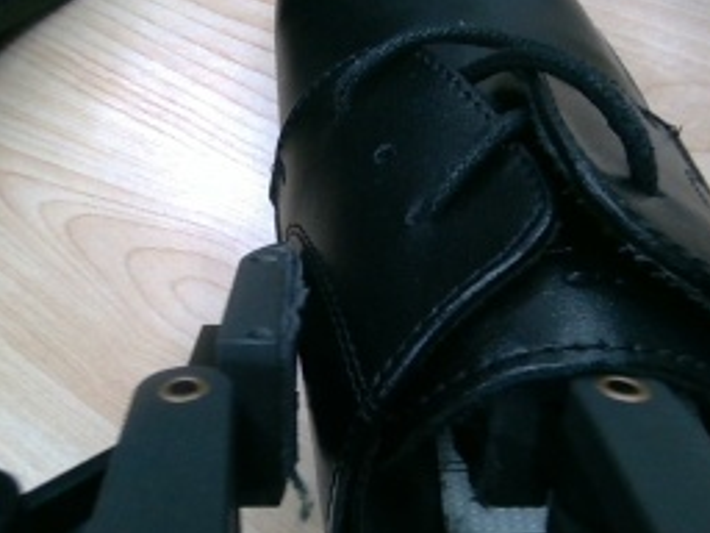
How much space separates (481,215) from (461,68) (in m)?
0.03

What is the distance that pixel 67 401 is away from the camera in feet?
0.61

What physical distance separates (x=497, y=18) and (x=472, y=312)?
0.06m

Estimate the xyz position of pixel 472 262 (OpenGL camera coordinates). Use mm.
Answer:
(14, 1, -76)

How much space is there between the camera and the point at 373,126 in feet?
0.31

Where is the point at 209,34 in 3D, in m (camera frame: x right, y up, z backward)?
(-0.057, 0.090, -0.231)

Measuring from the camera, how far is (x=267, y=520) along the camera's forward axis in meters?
0.17

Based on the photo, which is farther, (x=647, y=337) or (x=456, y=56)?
(x=456, y=56)

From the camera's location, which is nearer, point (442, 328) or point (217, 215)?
point (442, 328)

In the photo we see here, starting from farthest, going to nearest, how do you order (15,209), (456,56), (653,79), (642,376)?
(15,209) → (653,79) → (456,56) → (642,376)

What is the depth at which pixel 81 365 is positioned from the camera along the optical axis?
0.19 meters

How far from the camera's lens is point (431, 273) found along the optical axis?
78 millimetres

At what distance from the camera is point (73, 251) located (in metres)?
0.21

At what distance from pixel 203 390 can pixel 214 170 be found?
150 mm

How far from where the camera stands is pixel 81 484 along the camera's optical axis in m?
0.06

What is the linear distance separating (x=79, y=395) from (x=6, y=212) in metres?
0.08

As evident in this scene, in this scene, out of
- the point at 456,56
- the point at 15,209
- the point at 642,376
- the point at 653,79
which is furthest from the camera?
the point at 15,209

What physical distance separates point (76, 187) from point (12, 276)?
0.04 m

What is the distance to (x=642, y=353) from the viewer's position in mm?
71

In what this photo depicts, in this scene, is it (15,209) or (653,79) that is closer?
(653,79)

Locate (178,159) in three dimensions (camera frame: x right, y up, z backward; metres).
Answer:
(-0.063, 0.038, -0.212)

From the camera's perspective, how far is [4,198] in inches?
8.67

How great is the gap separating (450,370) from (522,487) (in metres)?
0.02
